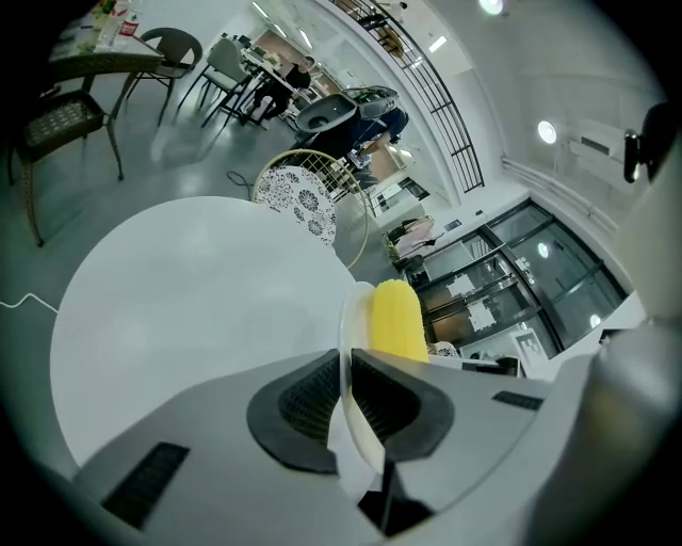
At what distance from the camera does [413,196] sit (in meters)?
4.821

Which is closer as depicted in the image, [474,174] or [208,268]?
[208,268]

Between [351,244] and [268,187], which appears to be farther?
[351,244]

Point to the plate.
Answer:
(345, 311)

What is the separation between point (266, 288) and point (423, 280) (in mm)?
4329

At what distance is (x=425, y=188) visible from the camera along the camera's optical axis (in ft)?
15.999

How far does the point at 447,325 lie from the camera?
2982 mm

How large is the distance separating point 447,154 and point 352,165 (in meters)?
3.580

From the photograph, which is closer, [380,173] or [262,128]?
[262,128]

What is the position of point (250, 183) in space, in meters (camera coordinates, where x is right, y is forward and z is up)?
(-0.843, 1.264, 0.803)

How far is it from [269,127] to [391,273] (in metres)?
3.729

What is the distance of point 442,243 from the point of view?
390.1 centimetres

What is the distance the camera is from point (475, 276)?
3.072 m

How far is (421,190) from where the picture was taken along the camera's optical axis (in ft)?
16.413

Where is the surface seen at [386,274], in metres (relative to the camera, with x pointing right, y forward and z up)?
(0.930, 3.348, -0.079)

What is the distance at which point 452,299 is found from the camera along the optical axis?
3207mm

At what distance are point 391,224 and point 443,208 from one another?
1.723 metres

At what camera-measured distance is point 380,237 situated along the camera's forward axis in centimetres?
444.5
